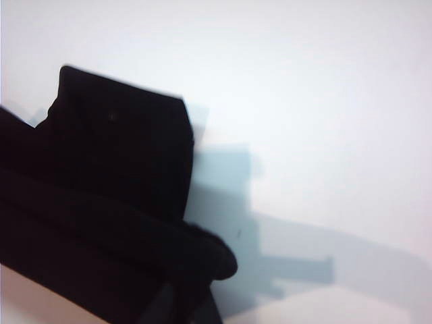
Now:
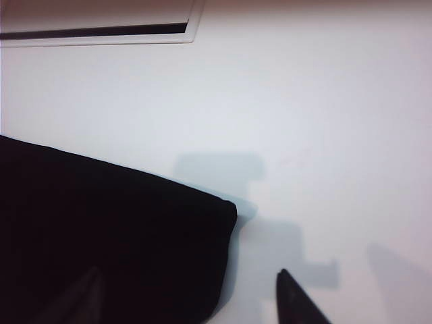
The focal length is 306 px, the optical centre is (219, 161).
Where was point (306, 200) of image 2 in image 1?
[404, 99]
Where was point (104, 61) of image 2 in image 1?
out of view
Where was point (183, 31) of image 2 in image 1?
out of view
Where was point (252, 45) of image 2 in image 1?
out of view
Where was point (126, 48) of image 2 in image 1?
out of view
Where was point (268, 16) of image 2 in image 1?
out of view
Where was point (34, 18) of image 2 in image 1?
out of view
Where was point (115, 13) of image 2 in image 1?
out of view
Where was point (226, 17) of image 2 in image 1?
out of view
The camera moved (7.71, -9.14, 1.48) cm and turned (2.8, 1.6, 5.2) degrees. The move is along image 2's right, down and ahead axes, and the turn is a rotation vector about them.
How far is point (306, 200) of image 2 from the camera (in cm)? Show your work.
Match in image 1: (404, 99)
Lens distortion: small
Corrected for the turn = (404, 99) rotated by (-2.8, -1.6, -5.2) degrees = (385, 100)
Shift in y = 100 - 200 = -100 px
Pixels from centre = 100 - 161 = -61 px
Depth = (focal length * move down - pixels from centre * move ahead) / shift = (306 * (-9.14) - (-61) * 1.48) / (-100) = (-2796.84 - (-90.28)) / (-100) = -2706.56 / (-100) = 27.1 cm
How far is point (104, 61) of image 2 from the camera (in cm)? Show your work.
Match in image 1: out of view, so can't triangulate
Depth ≈ 40.7 cm
